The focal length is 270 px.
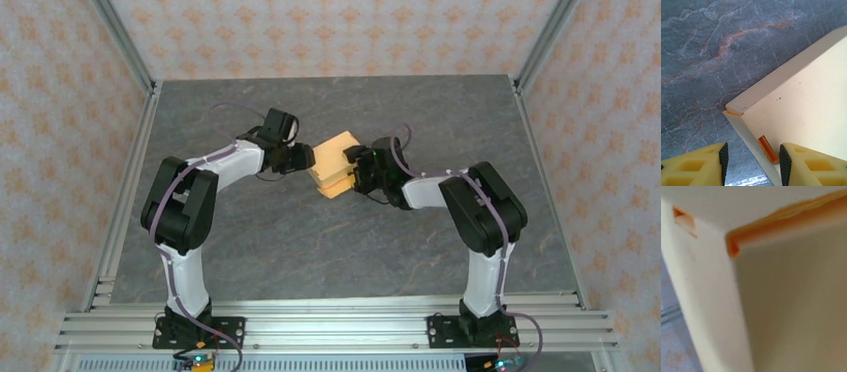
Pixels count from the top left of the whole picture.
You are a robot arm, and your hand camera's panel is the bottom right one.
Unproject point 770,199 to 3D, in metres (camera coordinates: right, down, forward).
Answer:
(0.004, -0.019, 0.066)

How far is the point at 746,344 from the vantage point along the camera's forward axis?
0.063m

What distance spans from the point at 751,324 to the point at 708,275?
0.78 inches

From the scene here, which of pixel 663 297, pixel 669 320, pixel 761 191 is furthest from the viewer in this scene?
pixel 669 320

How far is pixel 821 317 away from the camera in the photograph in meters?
0.068

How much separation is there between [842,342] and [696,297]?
52mm

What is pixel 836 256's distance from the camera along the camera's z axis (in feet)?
0.202

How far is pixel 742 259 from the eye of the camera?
0.053 metres

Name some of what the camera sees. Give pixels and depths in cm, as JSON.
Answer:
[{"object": "box", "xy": [805, 320], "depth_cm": 6.6}]

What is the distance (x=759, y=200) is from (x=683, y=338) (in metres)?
0.581

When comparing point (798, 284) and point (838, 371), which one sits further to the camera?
point (838, 371)

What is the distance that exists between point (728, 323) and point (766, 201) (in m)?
0.032

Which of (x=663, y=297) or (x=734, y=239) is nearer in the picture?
(x=734, y=239)

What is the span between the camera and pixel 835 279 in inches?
2.55

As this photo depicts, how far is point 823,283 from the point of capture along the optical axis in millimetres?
64

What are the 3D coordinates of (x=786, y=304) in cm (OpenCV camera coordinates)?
(0.8, 0.6, 6.1)

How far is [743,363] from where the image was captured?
7.2cm

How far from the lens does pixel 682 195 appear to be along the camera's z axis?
8.6 cm
